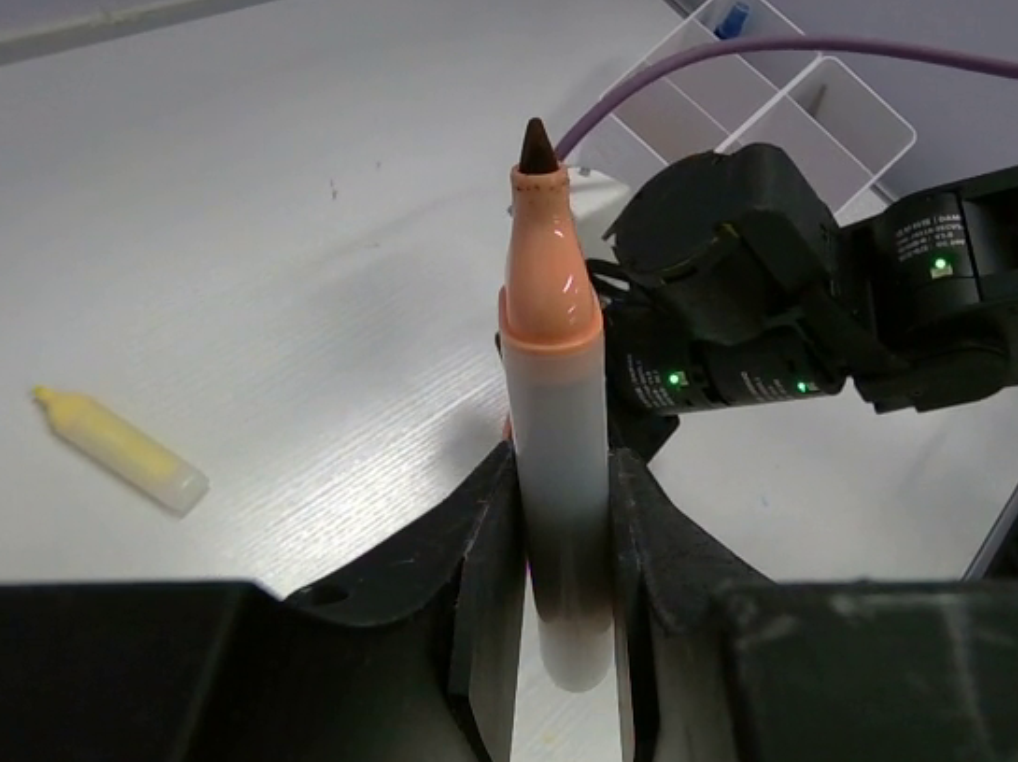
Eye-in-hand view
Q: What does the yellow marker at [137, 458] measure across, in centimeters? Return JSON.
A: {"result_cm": 2.4}
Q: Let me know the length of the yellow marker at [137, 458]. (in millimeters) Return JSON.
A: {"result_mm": 104}
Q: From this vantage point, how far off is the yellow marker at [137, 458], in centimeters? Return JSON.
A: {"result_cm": 37.6}
